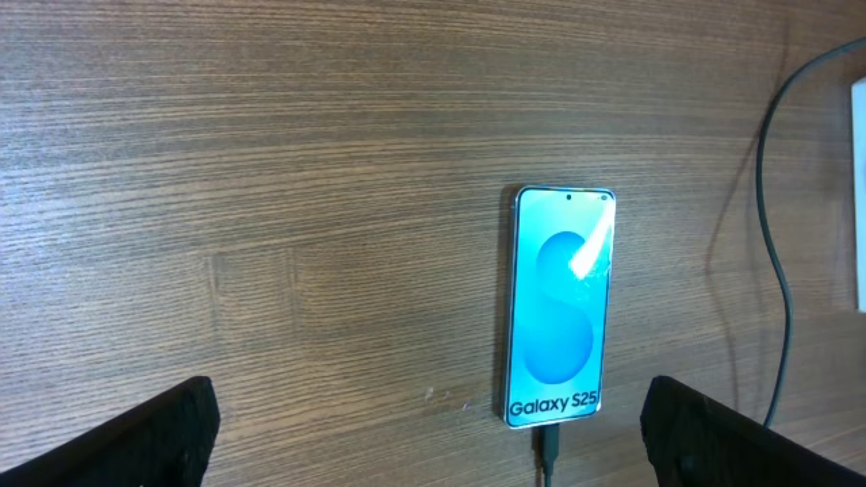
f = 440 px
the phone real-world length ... 14.5 cm
